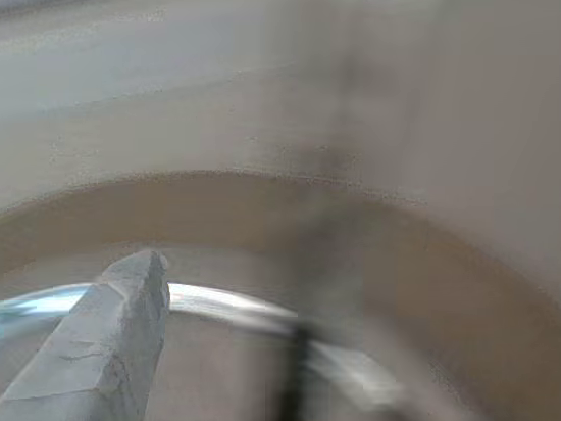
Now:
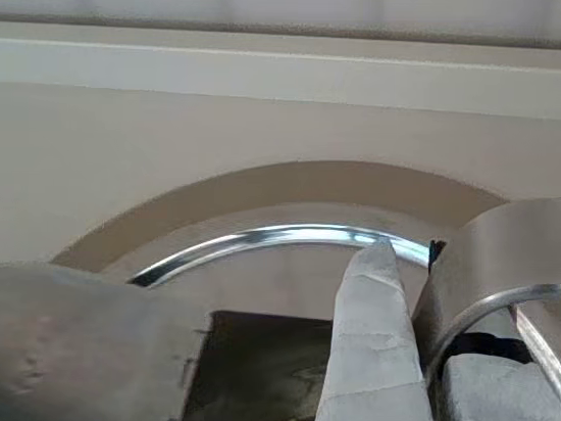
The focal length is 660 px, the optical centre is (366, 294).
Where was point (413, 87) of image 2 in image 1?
[207, 48]
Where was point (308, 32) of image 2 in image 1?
[58, 10]
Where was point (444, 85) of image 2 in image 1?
[245, 34]
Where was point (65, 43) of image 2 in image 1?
out of view
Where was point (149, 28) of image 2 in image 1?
out of view
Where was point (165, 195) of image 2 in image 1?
out of view
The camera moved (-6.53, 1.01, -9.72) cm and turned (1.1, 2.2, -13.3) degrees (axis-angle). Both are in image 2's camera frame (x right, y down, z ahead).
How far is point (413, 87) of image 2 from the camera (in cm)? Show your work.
Same point in image 1: (207, 48)
Lens distortion: small
Without the rotation = (207, 48) rotated by (-1.1, -2.2, 13.3) degrees = (241, 27)
Parallax in x = 241 - 413 = -172 px
Pixels from centre = 241 - 366 = -125 px
Depth = (focal length × move right - pixels from centre × move ahead) / parallax = (660 × (-6.53) - (-125) × (-9.72)) / (-172) = (-4309.8 - 1215) / (-172) = -5524.8 / (-172) = 32.1 cm
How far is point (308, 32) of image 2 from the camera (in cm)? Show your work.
Same point in image 1: (58, 10)
Lens distortion: small
Without the rotation = (58, 10) rotated by (-1.1, -2.2, 13.3) degrees = (103, -46)
Parallax in x = 103 - 308 = -205 px
Pixels from centre = 103 - 366 = -263 px
Depth = (focal length × move right - pixels from centre × move ahead) / parallax = (660 × (-6.53) - (-263) × (-9.72)) / (-205) = (-4309.8 - 2556.36) / (-205) = -6866.16 / (-205) = 33.5 cm
